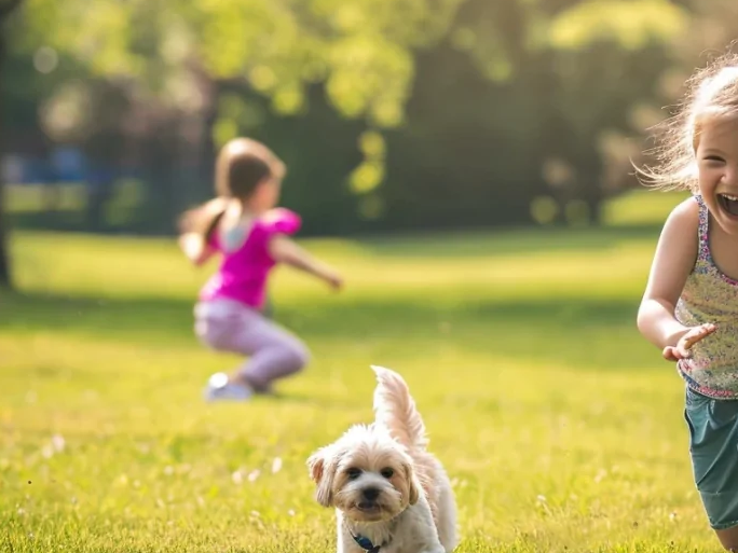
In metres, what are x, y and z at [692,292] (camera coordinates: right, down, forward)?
(1.28, 0.06, 5.42)

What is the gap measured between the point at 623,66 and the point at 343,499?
134 feet

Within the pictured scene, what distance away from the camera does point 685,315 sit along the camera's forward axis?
18.3ft

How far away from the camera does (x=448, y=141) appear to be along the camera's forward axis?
141 feet

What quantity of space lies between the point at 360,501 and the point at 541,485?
2.41m

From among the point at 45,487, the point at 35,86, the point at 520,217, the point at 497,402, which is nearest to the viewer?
the point at 45,487

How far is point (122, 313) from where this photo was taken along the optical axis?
20397mm

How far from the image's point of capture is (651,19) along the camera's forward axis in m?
28.0

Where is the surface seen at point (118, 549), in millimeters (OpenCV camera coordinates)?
(-1020, 1113, 5714)

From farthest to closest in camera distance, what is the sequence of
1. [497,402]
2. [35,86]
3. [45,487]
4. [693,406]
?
[35,86]
[497,402]
[45,487]
[693,406]

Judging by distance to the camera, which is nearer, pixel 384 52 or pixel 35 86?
pixel 384 52

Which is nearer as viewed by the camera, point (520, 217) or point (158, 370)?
point (158, 370)

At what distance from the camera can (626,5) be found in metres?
27.9

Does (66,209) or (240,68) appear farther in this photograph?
(66,209)

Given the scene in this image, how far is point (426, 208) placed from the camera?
44.4 m

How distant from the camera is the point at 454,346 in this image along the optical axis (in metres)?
15.8

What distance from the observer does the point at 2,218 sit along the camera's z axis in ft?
77.2

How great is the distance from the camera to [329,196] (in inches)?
1690

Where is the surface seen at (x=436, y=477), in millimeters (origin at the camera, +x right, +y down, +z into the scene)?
(271, 808, 5563)

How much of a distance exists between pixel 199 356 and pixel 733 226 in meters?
10.3

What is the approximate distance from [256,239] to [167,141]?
148 ft

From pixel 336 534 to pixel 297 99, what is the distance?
20.8 meters

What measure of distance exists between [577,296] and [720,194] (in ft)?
59.7
